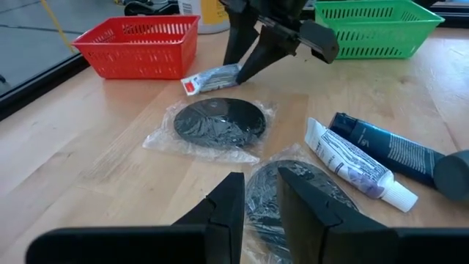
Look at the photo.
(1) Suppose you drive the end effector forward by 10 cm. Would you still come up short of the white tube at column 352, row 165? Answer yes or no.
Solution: No
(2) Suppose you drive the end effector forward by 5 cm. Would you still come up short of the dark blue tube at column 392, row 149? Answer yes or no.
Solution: Yes
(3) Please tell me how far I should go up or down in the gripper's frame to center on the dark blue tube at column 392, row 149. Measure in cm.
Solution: Down 2.4 cm
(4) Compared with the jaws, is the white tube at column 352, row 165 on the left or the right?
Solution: Right
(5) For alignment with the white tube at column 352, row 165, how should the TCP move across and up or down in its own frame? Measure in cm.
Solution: Right 8.1 cm, down 3.1 cm
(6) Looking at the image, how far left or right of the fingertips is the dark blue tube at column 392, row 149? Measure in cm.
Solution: Right 12.1 cm
